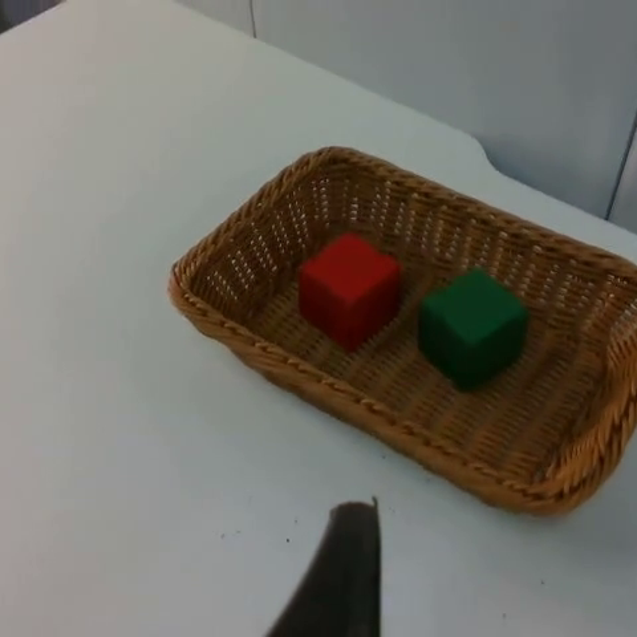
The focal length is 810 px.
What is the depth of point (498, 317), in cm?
49.7
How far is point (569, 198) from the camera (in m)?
0.69
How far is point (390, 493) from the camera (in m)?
0.49
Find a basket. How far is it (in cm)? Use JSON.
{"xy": [589, 479], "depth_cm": 42.5}
